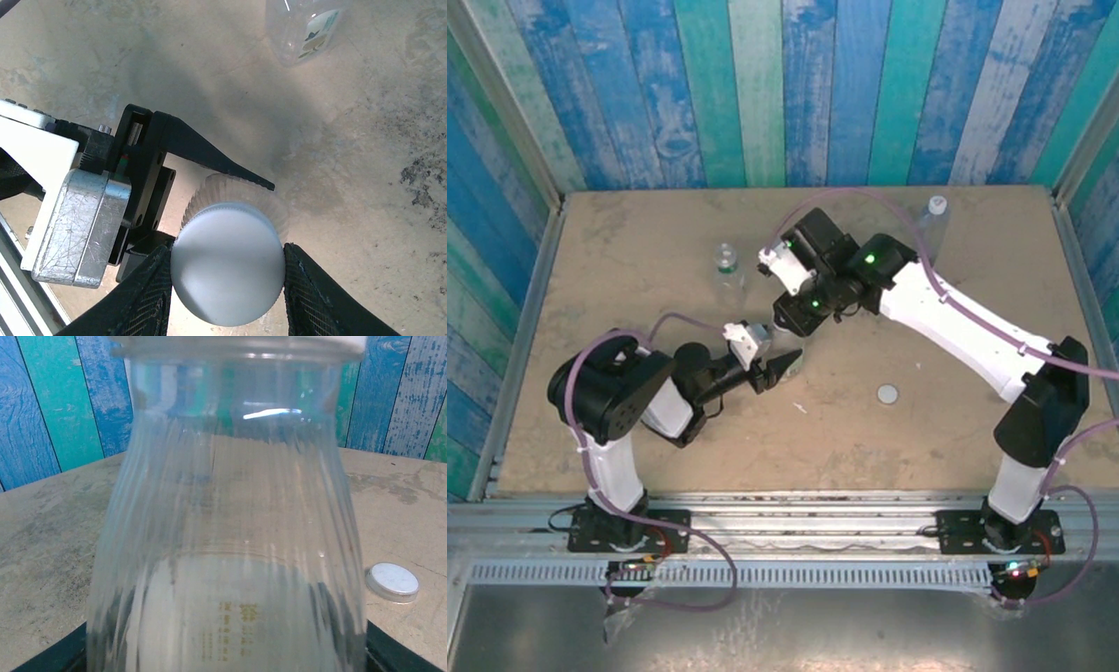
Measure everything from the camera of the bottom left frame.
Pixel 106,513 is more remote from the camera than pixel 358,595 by 4.8 inches.
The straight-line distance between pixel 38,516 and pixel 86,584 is 6.8 inches.
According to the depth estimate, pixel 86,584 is 9.9 inches from the camera.
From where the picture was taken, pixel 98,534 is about 12.7 inches away.
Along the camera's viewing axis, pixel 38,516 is 14.2 inches out.
